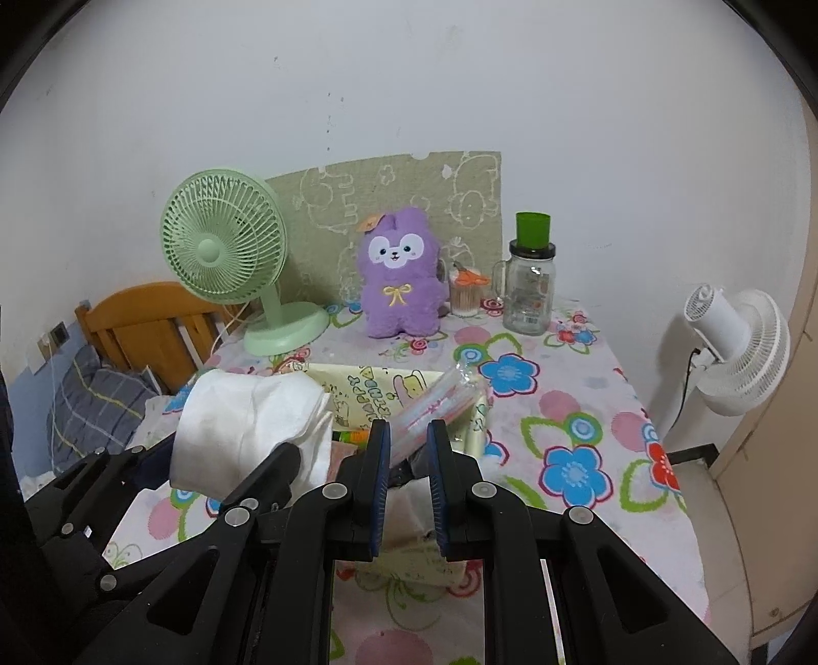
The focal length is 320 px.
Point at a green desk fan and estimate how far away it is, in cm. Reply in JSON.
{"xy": [223, 225], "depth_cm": 34.3}
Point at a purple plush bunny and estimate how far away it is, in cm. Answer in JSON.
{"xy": [404, 294], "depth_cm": 47.5}
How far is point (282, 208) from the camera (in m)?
0.541
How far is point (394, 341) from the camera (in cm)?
49.8
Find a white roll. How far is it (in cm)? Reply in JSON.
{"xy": [234, 419], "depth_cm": 12.6}
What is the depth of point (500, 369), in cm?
41.2
